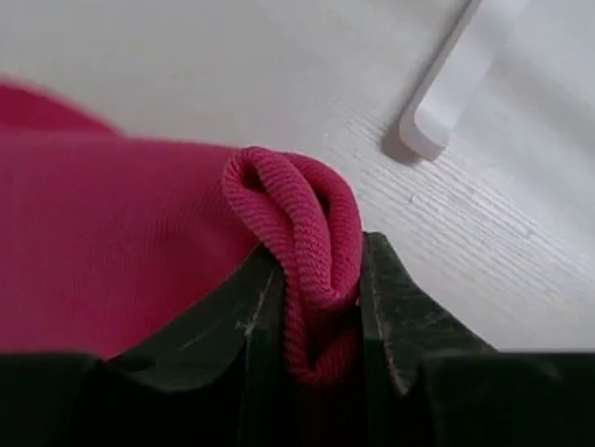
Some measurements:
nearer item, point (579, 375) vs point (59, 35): point (579, 375)
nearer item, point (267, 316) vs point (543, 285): point (267, 316)
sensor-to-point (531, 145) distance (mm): 423
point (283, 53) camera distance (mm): 397
